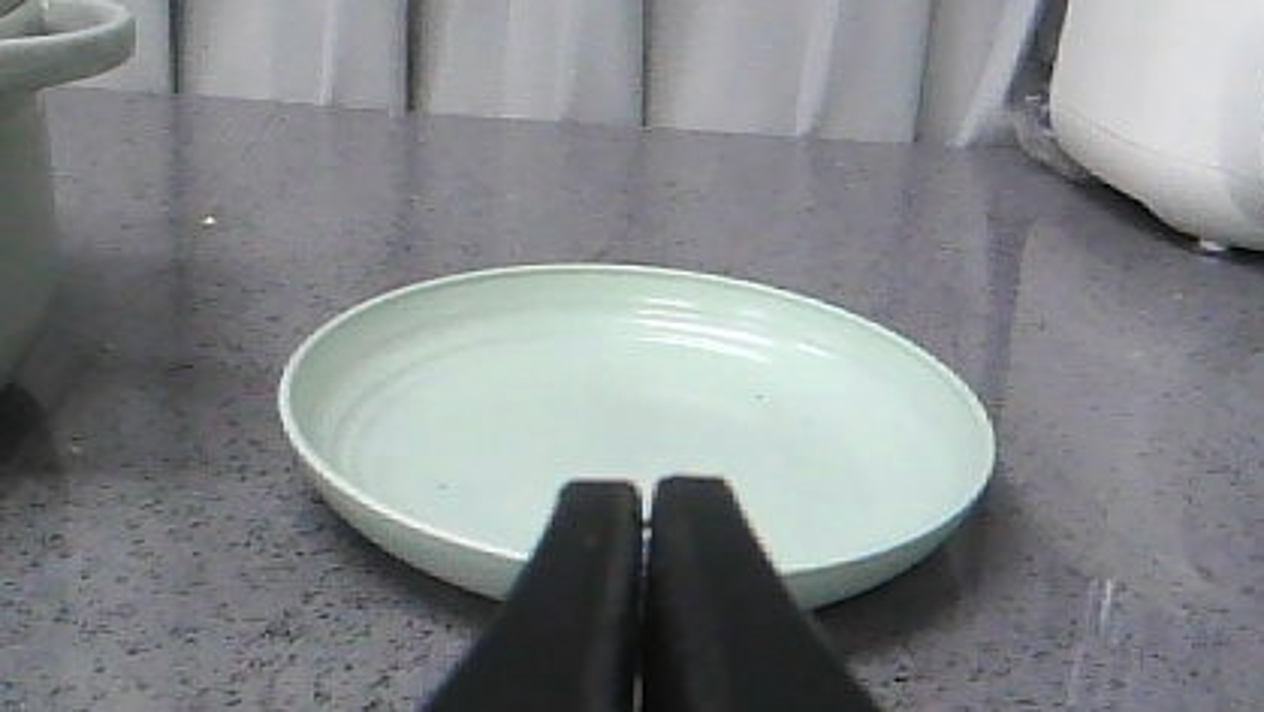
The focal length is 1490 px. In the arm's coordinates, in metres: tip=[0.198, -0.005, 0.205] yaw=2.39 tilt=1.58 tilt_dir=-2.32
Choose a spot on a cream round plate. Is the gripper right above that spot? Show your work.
Cream round plate: pixel (447, 405)
Going straight down, the gripper lands: below the picture
Error right in the picture ~ -0.049 m
Error up in the picture ~ 0.297 m
Picture right, in the arm's axes = (cos(yaw), sin(yaw)) = (cos(2.39), sin(2.39)) = (-0.731, 0.683)
Picture up, in the arm's axes = (-sin(yaw), cos(yaw)) = (-0.683, -0.731)
Move = error right * picture right + error up * picture up = -0.049 * (-0.731, 0.683) + 0.297 * (-0.683, -0.731) = (-0.167, -0.251) m
Target = tip + move = (0.198, -0.005) + (-0.167, -0.251) = (0.031, -0.256) m
Distance to move = sqrt((-0.167)**2 + (-0.251)**2) = 0.301 m
Lined up (within 0.02 m)? 0.301 >= 0.02, so no
